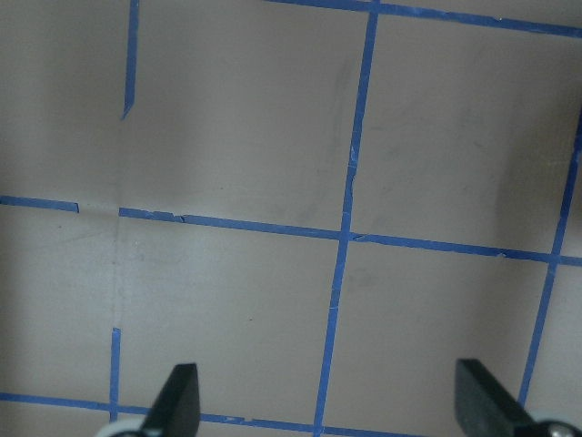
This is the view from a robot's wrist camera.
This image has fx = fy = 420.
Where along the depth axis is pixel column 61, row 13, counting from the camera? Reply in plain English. Roughly 16.9 inches.
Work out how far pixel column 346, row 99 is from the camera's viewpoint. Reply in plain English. Estimated at 17.4 inches.
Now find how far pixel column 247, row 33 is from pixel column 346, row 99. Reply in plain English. About 4.8 inches apart.
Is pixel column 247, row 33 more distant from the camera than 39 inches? Nope
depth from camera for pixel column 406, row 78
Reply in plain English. It's roughly 17.3 inches from the lens.
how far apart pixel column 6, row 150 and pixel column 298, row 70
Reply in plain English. Around 12.8 inches.
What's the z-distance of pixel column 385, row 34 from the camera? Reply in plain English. Estimated at 17.0 inches.
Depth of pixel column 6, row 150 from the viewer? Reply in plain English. 17.9 inches.
